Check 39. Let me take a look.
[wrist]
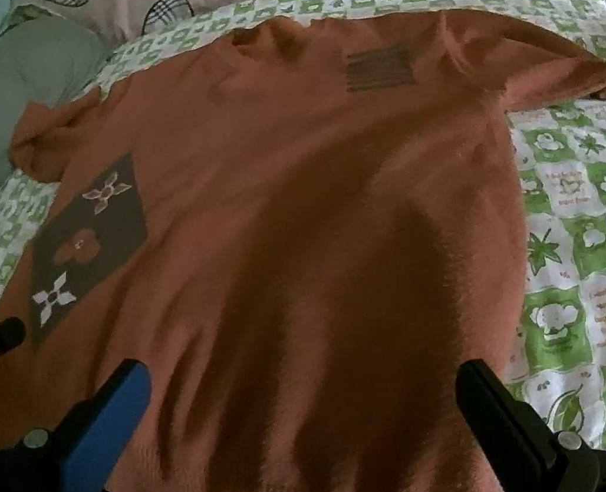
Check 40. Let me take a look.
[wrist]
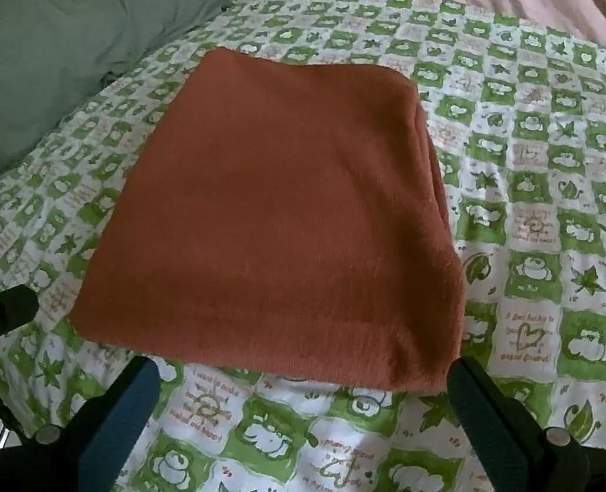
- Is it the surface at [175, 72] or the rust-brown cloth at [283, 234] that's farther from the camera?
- the surface at [175, 72]
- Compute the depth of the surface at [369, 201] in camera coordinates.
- 8.5 inches
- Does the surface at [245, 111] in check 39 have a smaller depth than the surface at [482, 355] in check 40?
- nope
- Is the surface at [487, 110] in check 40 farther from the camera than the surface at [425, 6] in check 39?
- nope
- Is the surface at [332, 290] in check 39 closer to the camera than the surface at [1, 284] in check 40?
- yep
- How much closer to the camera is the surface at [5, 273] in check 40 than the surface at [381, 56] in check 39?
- 3.7 inches
